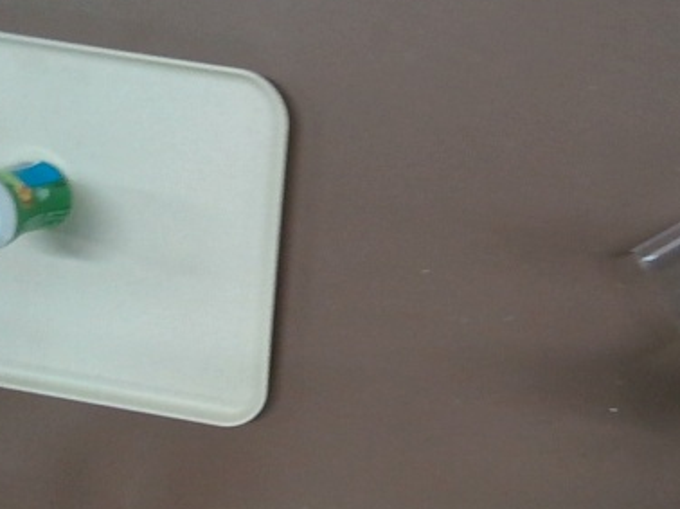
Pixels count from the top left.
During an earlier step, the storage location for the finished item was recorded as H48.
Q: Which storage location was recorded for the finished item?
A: Location H48
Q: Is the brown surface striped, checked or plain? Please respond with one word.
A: Plain
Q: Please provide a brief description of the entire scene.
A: A pale tray with rounded corners rests on a brown surface and extends past the left edge of the photo. A small container, mostly green with a blue area, is on the tray. Part of a transparent object is visible at the right edge.
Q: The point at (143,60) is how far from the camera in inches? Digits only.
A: 19.7
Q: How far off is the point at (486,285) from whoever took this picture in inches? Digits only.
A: 19.2
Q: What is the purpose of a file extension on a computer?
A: A file extension indicates the format of a file and helps the computer select a suitable program to open it.
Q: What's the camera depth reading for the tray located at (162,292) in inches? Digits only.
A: 21.3
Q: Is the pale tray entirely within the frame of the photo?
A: No, it is cut off.
